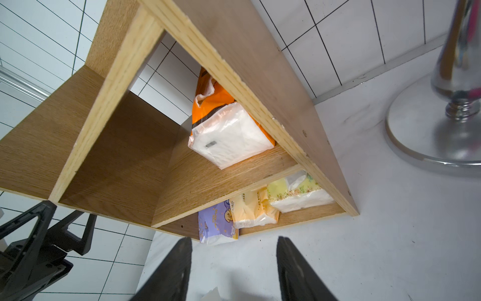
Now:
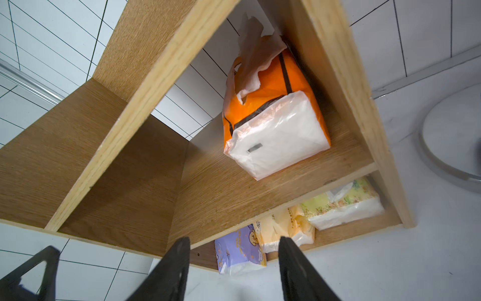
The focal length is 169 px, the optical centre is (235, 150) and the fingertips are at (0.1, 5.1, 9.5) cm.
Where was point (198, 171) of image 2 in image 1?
[182, 155]
